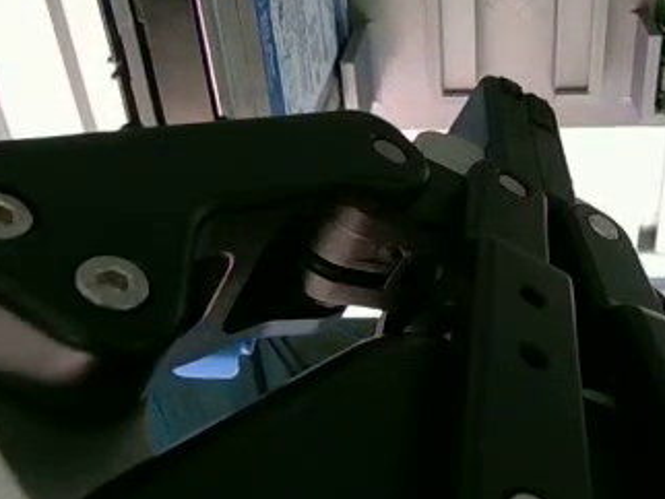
Question: Distance between the surface at (459, 211) and the surface at (131, 161) please
Report lengths in inches. Just the number.
Answer: 1.7

Question: Distance between the surface at (529, 405) and the surface at (21, 54) please
Report lengths in inches. Just the number.
Answer: 12.4

Question: Distance between the surface at (124, 333) and the surface at (374, 165) please
Report lengths in inches. Just the number.
Answer: 1.8

Question: How far into the scene is the surface at (21, 54), counting from the camera, in inches? Just the number.
Answer: 13.5

